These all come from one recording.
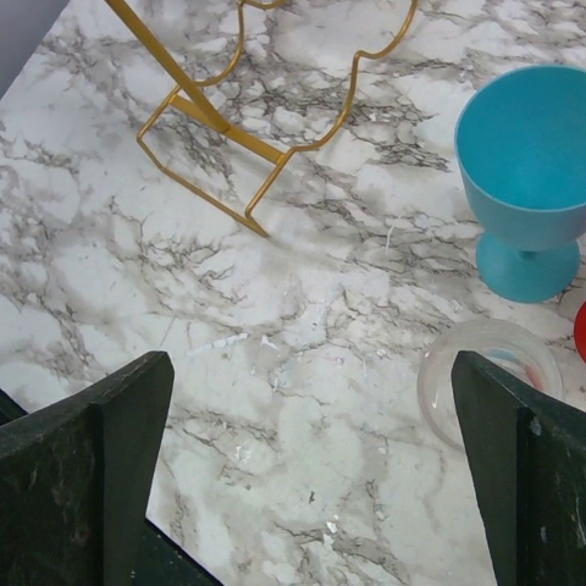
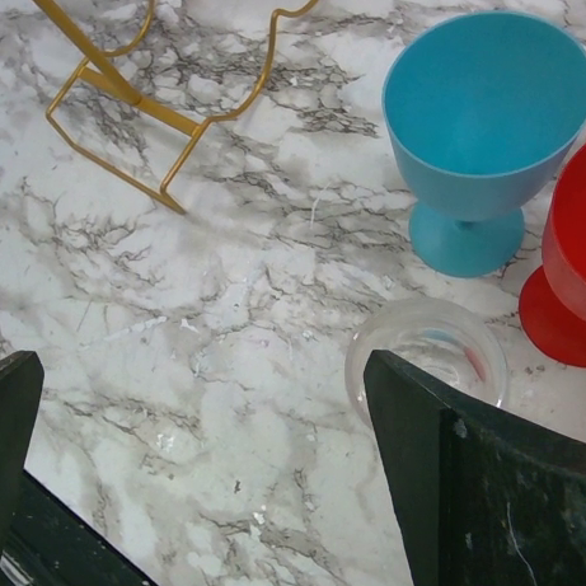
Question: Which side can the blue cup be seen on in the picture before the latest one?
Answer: right

